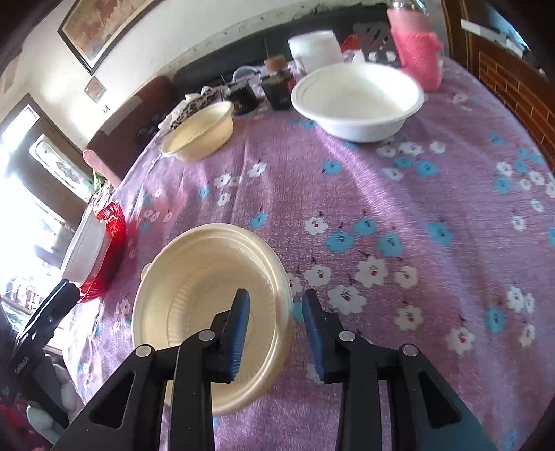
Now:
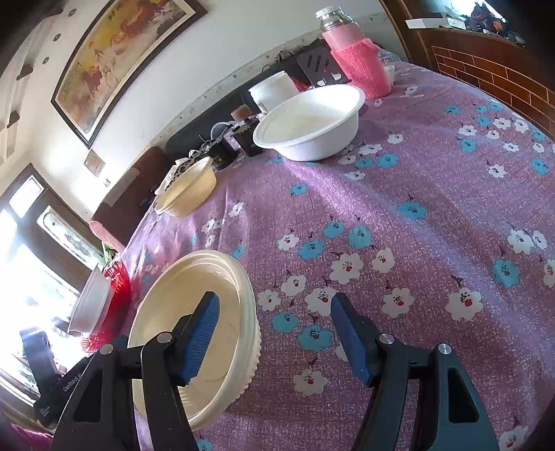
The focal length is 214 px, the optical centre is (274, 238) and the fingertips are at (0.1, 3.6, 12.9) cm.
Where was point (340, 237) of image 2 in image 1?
[370, 237]
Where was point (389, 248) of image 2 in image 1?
[415, 268]
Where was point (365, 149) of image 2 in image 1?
[406, 146]
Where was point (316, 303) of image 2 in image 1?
[338, 300]
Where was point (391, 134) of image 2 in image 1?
[435, 140]
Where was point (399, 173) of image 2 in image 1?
[436, 188]
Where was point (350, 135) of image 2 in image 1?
[397, 128]
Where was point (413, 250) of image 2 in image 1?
[437, 281]
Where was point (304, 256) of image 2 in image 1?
[331, 247]
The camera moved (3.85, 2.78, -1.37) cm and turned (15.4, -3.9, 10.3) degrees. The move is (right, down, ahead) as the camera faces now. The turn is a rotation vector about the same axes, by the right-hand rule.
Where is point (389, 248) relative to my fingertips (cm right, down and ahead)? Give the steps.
Match in image 1: (415, 268)
Lens distortion: too large to triangulate
Depth by eye ≈ 13.1 cm
Right of the camera ≈ 7.9 cm
Down from the camera ≈ 0.7 cm
Offset = (right, down, depth) − fingertips = (7.9, 0.7, 13.1) − (0.1, 3.6, 12.9) = (7.8, -2.9, 0.2) cm
Between the fingers? no
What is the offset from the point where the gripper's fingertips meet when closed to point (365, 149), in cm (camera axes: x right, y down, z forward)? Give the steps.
Match in image 1: (406, 146)
Lens distortion: too large to triangulate
Depth by eye ≈ 21.7 cm
Right of the camera ≈ 10.7 cm
Down from the camera ≈ -10.5 cm
Offset = (right, down, depth) − fingertips = (10.7, -10.5, 21.7) − (0.1, 3.6, 12.9) = (10.6, -14.1, 8.8) cm
Between the fingers? no
